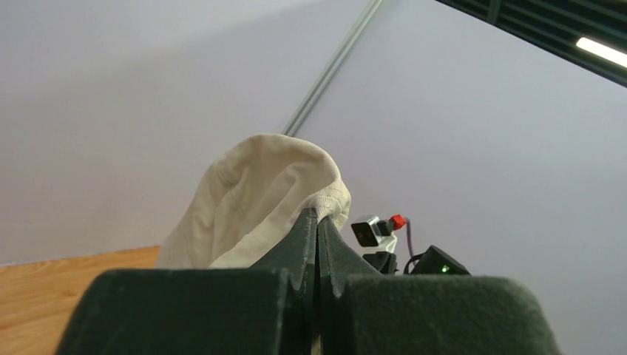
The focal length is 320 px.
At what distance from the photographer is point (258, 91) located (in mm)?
759

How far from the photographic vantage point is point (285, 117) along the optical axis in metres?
0.919

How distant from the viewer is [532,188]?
73.2 cm

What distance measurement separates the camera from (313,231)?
11.4cm

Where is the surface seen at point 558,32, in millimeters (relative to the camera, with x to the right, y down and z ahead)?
(1860, -1147, 2447)

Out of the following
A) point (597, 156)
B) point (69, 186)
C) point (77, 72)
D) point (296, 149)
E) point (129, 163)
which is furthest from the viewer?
point (597, 156)

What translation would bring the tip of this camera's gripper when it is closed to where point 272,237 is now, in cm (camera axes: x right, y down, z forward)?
(-2.4, 1.1, 2.0)

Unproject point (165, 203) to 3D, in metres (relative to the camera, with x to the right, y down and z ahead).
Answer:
(-0.357, 0.052, 0.736)

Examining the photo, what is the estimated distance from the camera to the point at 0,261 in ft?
1.675

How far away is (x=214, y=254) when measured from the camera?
199mm

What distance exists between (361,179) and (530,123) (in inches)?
16.77

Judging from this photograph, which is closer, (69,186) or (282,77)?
(69,186)

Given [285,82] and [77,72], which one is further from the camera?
[285,82]

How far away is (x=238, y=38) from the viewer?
0.620 m

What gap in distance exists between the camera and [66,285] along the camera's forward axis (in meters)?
0.558

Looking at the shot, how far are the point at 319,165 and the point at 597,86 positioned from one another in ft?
2.749

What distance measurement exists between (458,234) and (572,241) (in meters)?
0.234

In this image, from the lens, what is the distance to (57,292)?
0.535m

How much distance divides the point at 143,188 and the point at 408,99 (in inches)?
26.50

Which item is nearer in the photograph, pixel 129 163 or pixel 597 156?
pixel 129 163

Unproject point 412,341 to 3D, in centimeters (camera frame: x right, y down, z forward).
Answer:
(0.9, 1.5, 3.0)

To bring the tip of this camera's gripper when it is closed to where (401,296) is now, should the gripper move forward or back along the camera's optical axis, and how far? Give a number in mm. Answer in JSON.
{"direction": "back", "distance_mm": 116}

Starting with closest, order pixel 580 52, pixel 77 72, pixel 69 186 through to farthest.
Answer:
pixel 77 72
pixel 69 186
pixel 580 52

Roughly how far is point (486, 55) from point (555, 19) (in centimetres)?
229.5

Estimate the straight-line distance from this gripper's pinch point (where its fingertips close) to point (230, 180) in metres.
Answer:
0.082

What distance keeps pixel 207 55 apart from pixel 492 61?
0.666 m

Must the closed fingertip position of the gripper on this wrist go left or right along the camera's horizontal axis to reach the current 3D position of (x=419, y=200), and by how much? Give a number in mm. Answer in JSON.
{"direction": "right", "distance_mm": 259}
